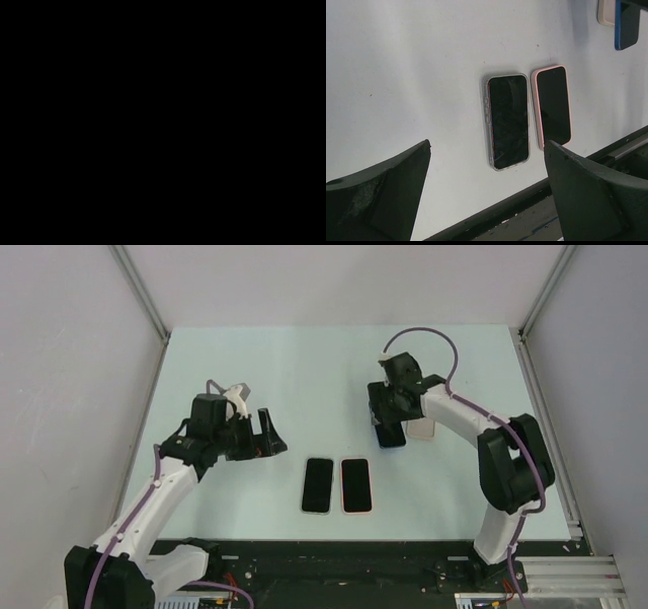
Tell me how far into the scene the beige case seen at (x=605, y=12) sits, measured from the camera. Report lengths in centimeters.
38.6cm
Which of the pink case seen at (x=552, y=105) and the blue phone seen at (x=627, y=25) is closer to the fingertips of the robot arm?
the pink case
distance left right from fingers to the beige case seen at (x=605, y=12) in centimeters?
right: 23.5cm
